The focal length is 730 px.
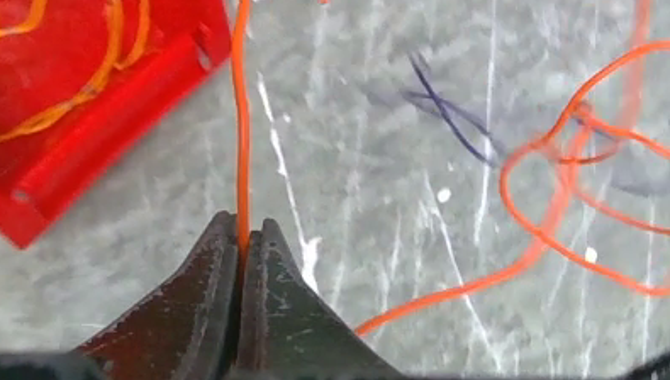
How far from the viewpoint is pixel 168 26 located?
0.310m

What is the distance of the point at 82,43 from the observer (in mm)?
304

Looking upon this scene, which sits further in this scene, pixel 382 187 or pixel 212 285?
pixel 382 187

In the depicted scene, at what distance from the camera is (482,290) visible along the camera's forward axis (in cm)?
40.2

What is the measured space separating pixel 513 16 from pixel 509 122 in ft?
0.199

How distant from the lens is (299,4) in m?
0.354

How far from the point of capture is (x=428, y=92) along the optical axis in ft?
1.272

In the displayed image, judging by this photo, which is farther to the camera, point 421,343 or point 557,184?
point 557,184

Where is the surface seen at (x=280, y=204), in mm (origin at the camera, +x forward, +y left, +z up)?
(350, 26, -6)

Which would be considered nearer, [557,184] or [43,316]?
[43,316]

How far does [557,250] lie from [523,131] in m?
0.070

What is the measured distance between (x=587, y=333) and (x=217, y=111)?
251 millimetres

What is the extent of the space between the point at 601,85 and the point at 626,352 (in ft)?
0.517

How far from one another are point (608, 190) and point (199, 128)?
0.822 feet

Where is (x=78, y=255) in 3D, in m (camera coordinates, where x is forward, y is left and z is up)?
(0.308, 0.110, -0.028)

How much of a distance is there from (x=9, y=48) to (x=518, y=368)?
306 millimetres

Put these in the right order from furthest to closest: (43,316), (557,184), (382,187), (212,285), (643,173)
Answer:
(643,173), (557,184), (382,187), (43,316), (212,285)

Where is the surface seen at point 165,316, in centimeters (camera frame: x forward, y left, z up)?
(9.1, 2.1, -1.6)

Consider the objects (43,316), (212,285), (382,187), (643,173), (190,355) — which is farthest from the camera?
(643,173)

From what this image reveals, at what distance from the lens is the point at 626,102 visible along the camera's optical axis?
45.2 cm

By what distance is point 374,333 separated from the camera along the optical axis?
0.372 meters

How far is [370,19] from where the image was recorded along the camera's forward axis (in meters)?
0.373

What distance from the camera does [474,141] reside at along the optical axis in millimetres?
401
